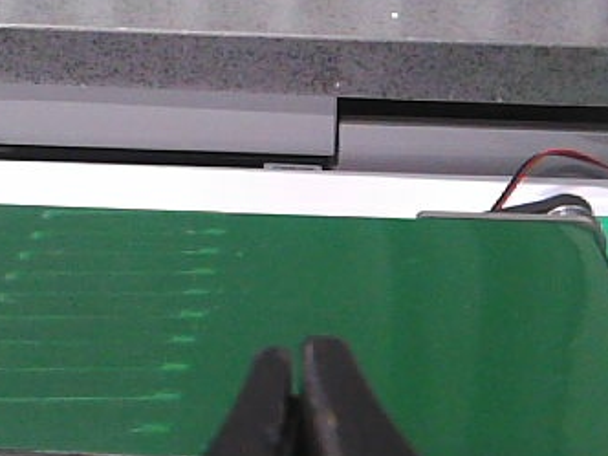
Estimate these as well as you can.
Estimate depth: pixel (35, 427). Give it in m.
About 0.281m.
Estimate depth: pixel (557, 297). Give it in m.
About 0.343m.
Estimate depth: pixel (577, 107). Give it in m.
About 0.553m.
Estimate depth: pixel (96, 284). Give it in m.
About 0.347m.
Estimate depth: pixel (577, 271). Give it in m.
About 0.359m.
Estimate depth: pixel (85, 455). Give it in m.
About 0.273m.
